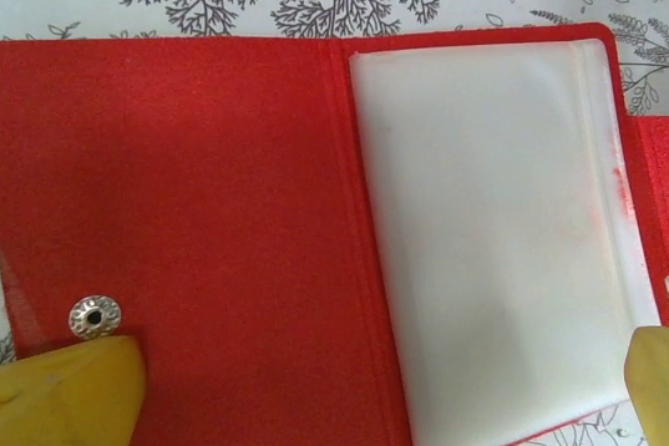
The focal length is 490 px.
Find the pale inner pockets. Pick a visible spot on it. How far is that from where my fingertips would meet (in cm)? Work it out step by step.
Where the fingertips would meet: pixel (383, 356), depth: about 9.4 cm
Pale inner pockets: pixel (495, 241), depth: about 12.9 cm
Forward = object depth - fingertip depth = 12.9 - 9.4 = 3.5 cm
Right of the fingertips: about 3.0 cm
Down from the fingertips: about -1.8 cm
Distance = sqrt(forward^2 + right^2 + down^2) = sqrt(3.5^2 + 3.0^2 + (-1.8)^2) = 4.9 cm
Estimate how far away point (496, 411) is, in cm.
12.4
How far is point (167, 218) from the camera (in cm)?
10.4
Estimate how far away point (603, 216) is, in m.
0.14
